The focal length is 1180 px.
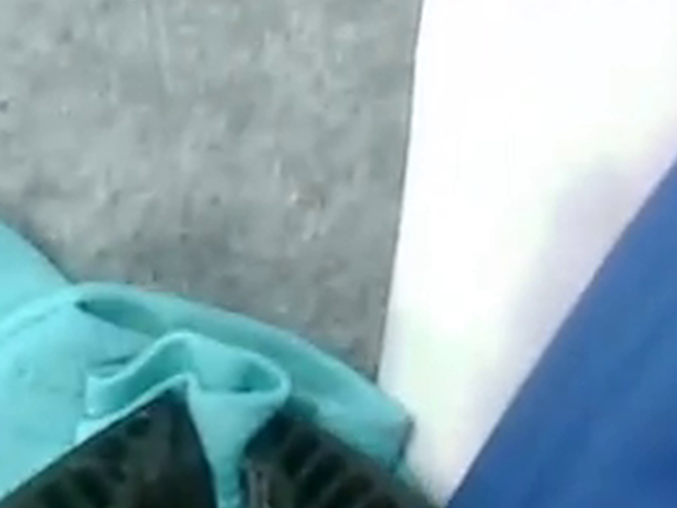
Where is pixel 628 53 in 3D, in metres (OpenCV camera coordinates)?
(0.030, -0.021, 0.126)

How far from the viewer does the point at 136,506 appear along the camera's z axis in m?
0.11

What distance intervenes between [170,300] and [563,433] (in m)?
0.04

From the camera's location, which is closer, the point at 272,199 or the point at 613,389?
the point at 613,389

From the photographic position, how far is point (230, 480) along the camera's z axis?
124 millimetres

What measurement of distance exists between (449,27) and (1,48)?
1.88 inches

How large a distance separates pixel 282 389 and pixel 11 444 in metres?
0.03

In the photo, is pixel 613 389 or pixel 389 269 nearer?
pixel 613 389

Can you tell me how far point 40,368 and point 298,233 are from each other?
32 mm

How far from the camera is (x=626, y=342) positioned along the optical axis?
10.4cm

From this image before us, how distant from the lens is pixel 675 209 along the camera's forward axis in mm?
107

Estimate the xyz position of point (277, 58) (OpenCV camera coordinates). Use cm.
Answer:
(-0.7, -2.1, 12.8)

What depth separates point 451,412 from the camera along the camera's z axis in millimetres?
130

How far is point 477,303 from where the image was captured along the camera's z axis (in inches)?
5.07

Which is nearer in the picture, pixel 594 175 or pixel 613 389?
pixel 613 389

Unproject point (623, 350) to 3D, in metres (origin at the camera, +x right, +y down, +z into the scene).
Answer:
(0.025, 0.008, 0.104)

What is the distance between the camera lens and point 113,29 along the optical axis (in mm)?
126

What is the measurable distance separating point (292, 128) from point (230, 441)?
1.37 inches

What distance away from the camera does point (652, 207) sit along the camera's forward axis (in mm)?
111

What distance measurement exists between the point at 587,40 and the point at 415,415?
44 millimetres

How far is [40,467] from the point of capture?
0.400 ft
